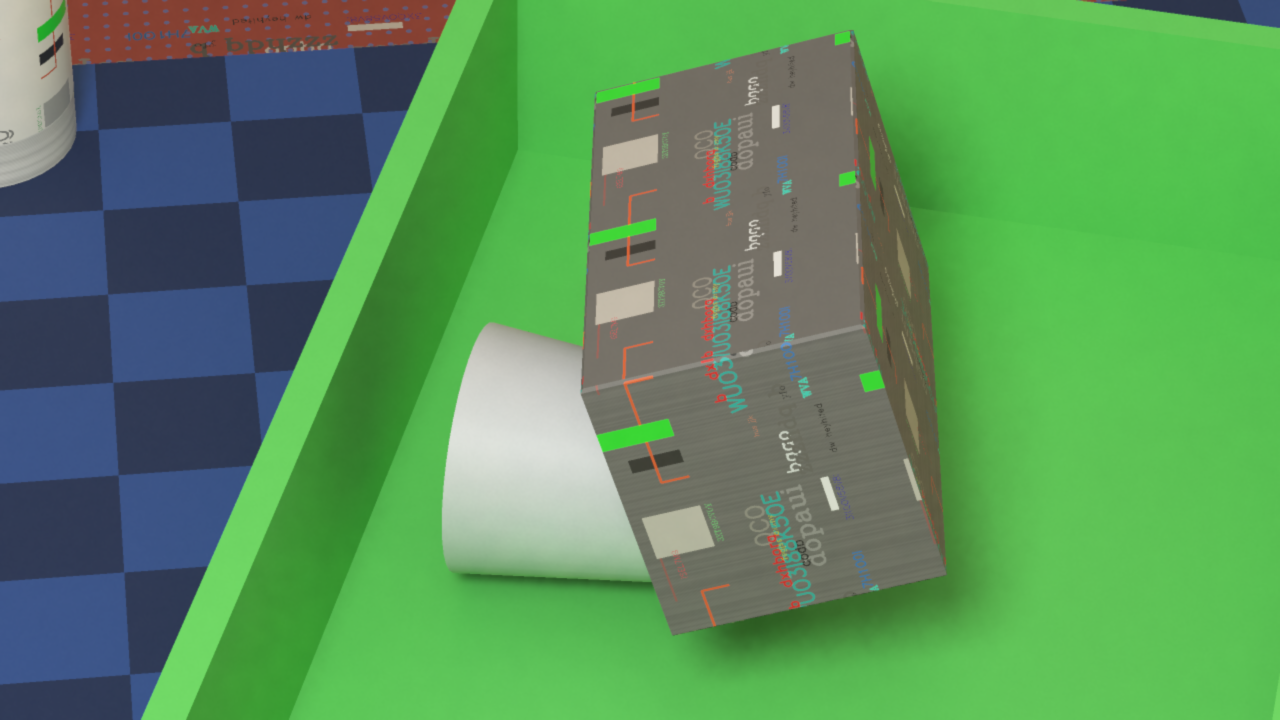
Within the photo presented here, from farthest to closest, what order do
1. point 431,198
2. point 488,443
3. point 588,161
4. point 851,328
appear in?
point 588,161 > point 431,198 > point 488,443 > point 851,328

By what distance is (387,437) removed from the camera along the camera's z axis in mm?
1194

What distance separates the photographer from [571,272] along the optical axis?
1.27 m

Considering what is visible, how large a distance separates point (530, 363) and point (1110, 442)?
173 mm

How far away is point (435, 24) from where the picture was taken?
2.91 meters

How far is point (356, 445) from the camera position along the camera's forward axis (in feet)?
3.80

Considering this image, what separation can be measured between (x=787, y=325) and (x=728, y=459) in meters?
0.04

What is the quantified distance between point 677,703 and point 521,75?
23.5cm

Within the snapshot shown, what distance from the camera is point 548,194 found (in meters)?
1.30

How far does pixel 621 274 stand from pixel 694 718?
0.12 m

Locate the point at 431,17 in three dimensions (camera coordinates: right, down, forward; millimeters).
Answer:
(-134, -221, 2916)

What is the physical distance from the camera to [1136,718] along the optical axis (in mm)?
1134

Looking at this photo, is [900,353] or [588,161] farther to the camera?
[588,161]

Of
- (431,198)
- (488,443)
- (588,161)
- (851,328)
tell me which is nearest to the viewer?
(851,328)

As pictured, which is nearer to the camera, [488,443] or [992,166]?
[488,443]

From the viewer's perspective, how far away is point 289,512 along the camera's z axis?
1096 millimetres

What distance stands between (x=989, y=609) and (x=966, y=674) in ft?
0.08

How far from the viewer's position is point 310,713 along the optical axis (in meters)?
1.13

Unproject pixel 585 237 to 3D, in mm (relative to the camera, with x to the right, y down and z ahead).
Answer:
(-15, -35, 1281)

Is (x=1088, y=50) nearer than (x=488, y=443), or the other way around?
(x=488, y=443)

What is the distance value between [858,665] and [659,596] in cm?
9.1

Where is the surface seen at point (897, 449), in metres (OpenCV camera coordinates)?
(0.060, 0.021, 1.048)

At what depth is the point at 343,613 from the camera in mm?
1159
